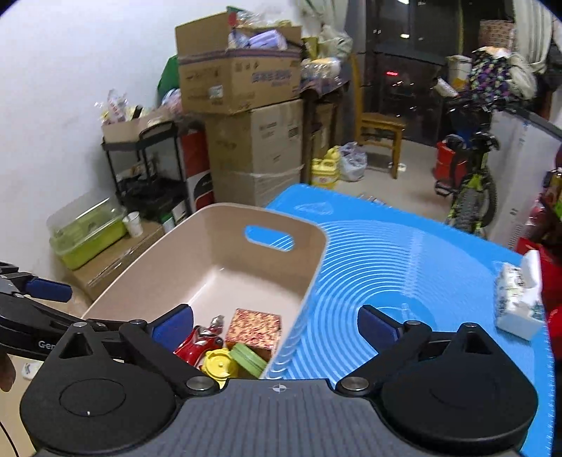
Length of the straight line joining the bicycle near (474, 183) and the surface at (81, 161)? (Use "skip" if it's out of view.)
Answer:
164.3 centimeters
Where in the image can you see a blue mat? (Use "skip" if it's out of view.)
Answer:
(404, 267)
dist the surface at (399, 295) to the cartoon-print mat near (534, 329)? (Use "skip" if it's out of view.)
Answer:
skip
